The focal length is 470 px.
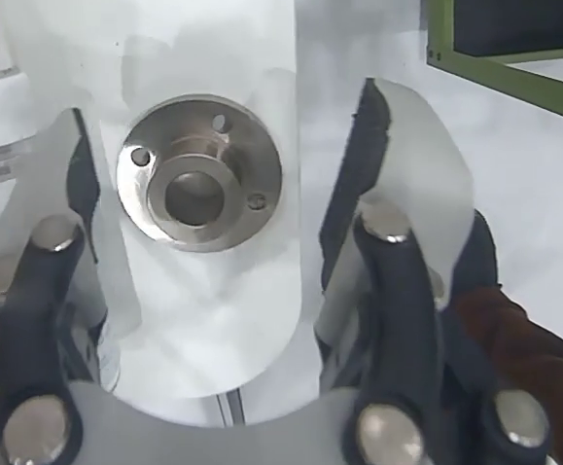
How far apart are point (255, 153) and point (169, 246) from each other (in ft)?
0.158

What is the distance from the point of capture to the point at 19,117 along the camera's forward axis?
128 millimetres

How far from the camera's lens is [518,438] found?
76mm

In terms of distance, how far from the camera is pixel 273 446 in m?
0.066

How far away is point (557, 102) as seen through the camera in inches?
15.88

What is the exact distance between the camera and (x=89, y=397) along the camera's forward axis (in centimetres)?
6.7

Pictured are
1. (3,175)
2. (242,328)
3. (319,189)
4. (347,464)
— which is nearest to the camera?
(347,464)

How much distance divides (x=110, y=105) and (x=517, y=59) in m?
0.625

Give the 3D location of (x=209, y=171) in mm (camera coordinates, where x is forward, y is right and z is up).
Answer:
(151, -24, 19)

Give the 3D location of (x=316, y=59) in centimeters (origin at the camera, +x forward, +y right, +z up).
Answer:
(73.5, 5.4, 27.5)

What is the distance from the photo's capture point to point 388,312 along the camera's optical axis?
0.079 m

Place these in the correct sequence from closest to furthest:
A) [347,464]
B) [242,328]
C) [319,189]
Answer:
[347,464], [242,328], [319,189]

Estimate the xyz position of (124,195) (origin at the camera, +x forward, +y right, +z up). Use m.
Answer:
(0.157, -0.055, 0.012)

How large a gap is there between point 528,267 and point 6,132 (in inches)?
39.58

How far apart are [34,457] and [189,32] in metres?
0.120

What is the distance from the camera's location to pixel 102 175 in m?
0.161

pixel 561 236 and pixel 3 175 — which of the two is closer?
pixel 3 175

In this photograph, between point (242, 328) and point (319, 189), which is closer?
point (242, 328)

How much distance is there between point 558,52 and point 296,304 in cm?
63.1

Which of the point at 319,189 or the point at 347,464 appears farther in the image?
the point at 319,189

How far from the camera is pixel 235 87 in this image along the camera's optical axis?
0.484ft

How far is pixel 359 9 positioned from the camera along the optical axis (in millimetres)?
707
